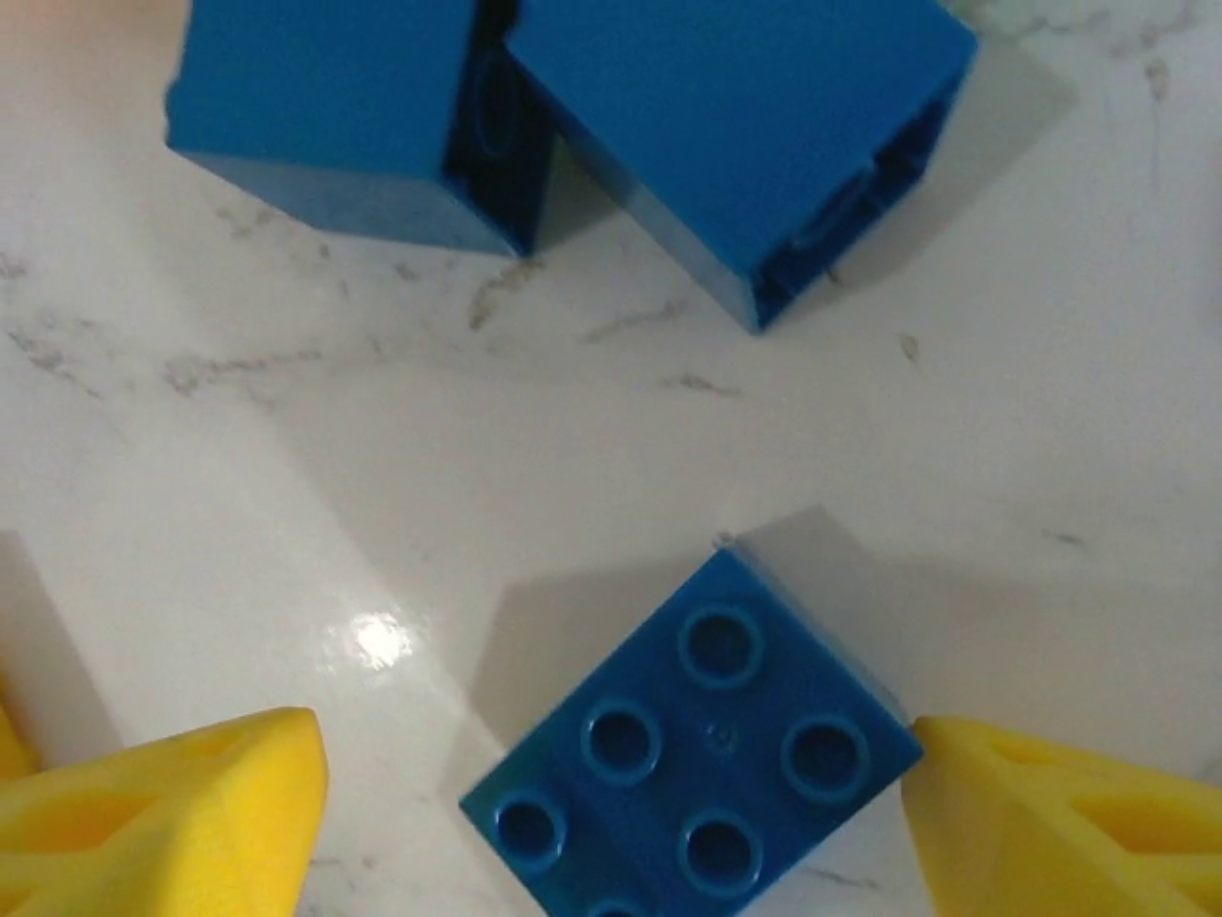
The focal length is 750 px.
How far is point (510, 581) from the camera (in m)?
0.113
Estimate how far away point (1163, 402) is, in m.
0.094
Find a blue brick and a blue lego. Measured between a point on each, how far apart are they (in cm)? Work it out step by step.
Blue brick: pixel (757, 128), depth ≈ 7.4 cm
Blue lego: pixel (722, 744), depth ≈ 8.7 cm
Offset across the image ≈ 6.5 cm
Depth offset = 8.7 − 7.4 = 1.3 cm
Distance = √(offset across the image² + depth offset²) = √(6.5² + 1.3²) = 6.6 cm
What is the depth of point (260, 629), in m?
0.123
